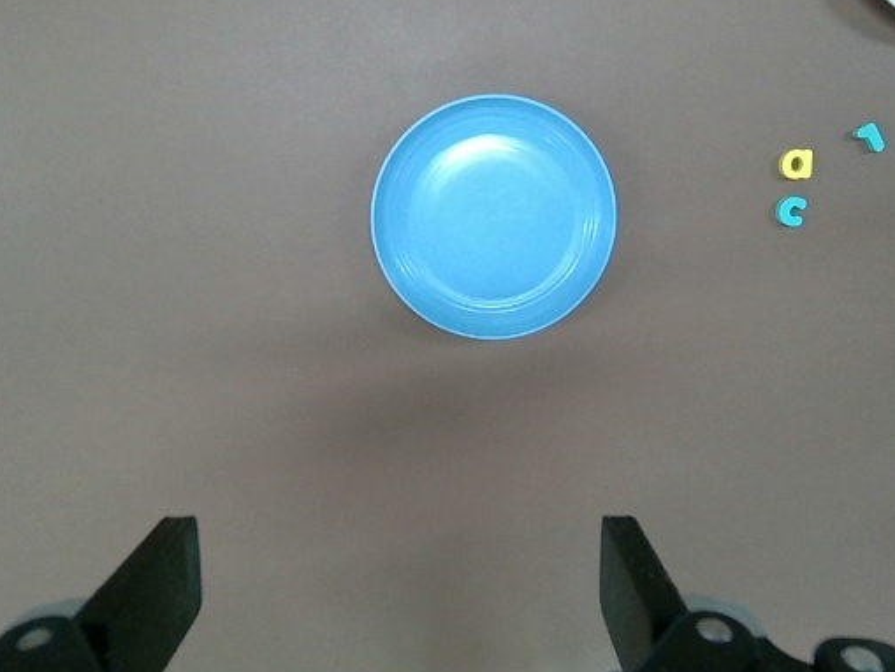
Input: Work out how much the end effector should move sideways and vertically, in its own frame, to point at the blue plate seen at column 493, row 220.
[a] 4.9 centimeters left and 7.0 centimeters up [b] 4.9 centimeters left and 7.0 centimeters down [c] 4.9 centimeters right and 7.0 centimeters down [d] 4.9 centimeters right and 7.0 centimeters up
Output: d
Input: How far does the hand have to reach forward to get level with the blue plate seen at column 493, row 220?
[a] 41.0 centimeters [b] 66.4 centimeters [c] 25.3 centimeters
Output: a
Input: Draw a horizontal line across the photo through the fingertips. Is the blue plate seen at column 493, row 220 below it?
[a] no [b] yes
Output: a
